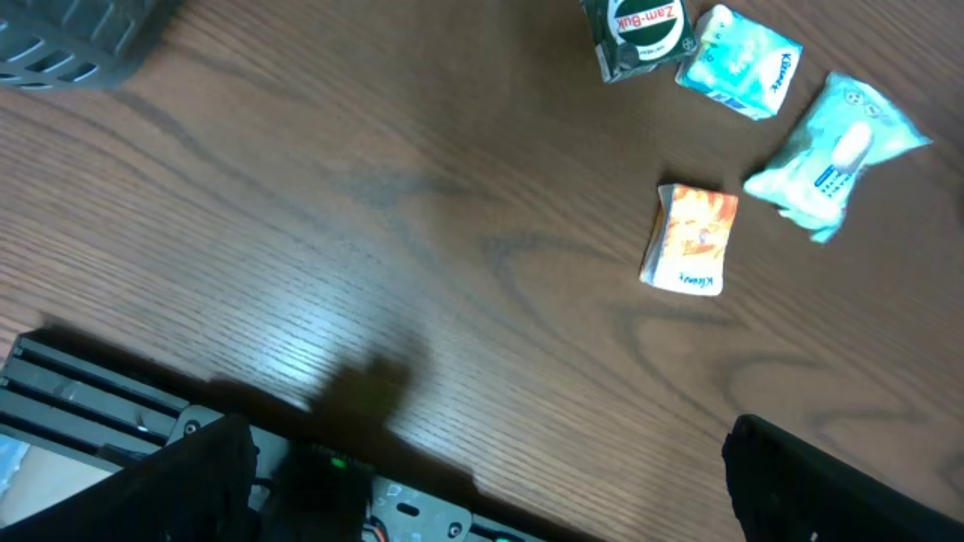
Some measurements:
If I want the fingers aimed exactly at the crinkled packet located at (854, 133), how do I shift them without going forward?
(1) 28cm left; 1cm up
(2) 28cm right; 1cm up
2
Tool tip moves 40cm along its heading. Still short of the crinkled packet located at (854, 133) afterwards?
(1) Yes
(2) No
2
